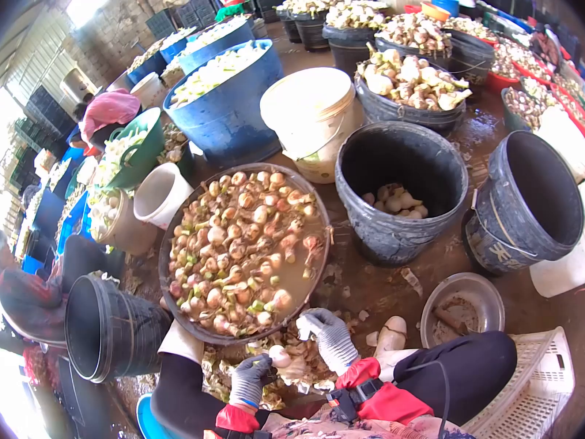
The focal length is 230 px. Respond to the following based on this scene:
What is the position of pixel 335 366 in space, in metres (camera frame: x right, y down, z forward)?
(0.079, 0.273, 0.352)

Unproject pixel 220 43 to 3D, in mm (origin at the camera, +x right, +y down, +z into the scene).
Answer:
(-456, -1112, 1058)

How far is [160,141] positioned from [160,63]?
233.8cm

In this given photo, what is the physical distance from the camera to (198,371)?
53.6cm

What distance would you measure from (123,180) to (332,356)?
43.93 inches

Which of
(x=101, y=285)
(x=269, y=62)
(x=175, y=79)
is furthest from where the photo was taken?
(x=175, y=79)

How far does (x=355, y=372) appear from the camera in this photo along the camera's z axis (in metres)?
0.316

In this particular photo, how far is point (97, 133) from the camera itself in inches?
54.86

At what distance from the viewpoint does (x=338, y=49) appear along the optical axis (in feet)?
3.407

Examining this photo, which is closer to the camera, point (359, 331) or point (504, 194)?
point (504, 194)

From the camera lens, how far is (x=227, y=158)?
989 millimetres

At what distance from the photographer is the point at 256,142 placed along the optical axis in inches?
37.61

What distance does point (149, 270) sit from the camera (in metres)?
0.996

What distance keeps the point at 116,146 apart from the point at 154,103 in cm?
104.0

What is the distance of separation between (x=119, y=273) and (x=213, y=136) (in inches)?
38.28

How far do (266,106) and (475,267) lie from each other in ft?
3.123

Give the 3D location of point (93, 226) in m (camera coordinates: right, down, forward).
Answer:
(-0.949, 0.025, 0.770)

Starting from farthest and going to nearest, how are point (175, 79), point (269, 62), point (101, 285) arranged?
point (175, 79), point (269, 62), point (101, 285)

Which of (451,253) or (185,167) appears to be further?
(185,167)

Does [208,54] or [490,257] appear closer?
[490,257]

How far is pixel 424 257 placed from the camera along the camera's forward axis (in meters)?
0.686

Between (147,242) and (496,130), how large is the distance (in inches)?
80.48

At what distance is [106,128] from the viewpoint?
1.375 meters
